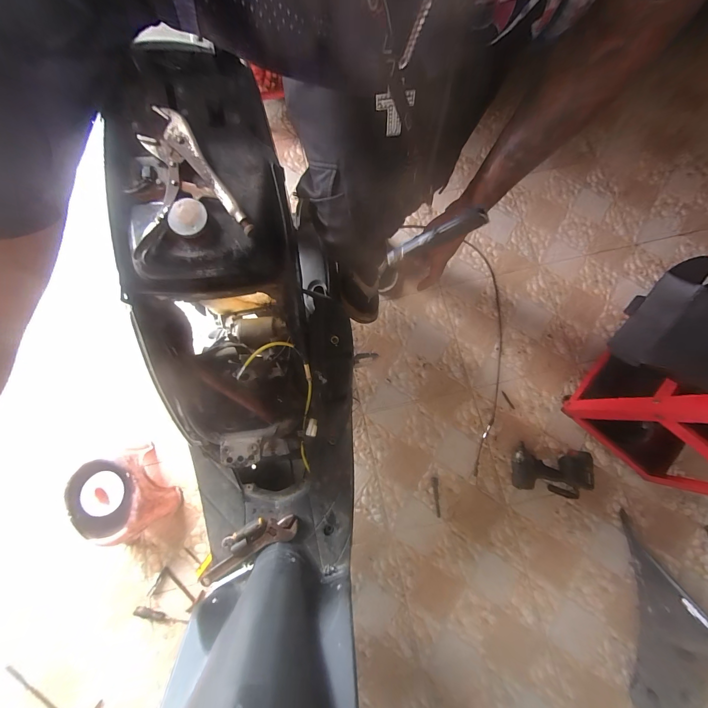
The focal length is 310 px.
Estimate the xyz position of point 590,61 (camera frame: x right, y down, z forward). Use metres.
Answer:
(0.240, -0.297, 0.312)

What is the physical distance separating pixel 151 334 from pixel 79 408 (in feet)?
2.170

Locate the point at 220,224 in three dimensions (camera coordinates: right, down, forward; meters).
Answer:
(-0.196, -0.190, 0.450)

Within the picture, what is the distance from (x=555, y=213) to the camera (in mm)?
1248

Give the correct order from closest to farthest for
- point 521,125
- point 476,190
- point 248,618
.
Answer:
1. point 521,125
2. point 476,190
3. point 248,618

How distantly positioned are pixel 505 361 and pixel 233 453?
3.240 feet

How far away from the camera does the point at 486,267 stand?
121.8 cm

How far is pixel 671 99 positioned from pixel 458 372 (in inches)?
65.64

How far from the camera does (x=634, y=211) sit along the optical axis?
1255 mm

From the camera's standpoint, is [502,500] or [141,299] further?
[502,500]

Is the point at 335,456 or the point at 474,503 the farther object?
the point at 474,503

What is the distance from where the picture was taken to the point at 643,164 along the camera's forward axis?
1306 millimetres

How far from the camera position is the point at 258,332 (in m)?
0.741

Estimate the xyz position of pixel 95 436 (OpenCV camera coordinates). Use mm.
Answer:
(-810, 258, 963)

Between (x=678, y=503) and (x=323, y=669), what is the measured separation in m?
1.244

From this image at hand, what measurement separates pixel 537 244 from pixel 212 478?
139.8cm

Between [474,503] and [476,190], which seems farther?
[474,503]

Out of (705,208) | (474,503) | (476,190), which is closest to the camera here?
(476,190)

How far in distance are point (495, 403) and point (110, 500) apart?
1298 mm

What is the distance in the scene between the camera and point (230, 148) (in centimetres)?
46.6

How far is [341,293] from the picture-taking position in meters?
0.880

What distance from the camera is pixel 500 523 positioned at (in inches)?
41.11

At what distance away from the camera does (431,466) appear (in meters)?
1.080
